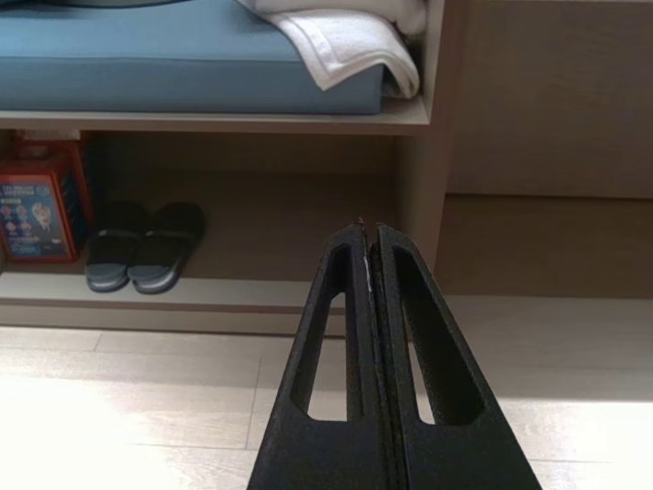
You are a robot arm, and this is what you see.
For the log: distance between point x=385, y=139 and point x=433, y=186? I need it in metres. Estimated: 0.508m.
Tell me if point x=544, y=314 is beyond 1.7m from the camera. No.
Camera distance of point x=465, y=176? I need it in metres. Its depth is about 1.502m.
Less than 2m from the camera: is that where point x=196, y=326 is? Yes.
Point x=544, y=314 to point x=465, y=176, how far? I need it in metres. That's roughly 0.456m.
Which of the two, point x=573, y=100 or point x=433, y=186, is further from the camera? Point x=573, y=100 is more distant.
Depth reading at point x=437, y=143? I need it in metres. It's 0.896m away.
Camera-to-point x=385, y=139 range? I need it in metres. About 1.416m.
